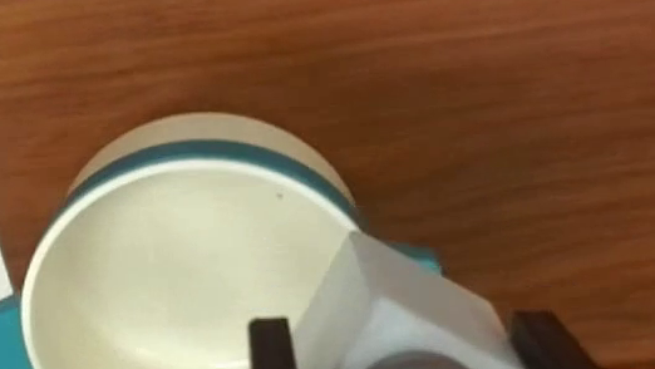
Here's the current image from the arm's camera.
camera-to-point at [106, 116] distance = 33.3cm
the point at [177, 163]-the salt cellar at pixel [426, 309] closer to camera = the salt cellar at pixel [426, 309]
farther from camera (the point at [67, 107] vs the point at [648, 325]) = the point at [648, 325]
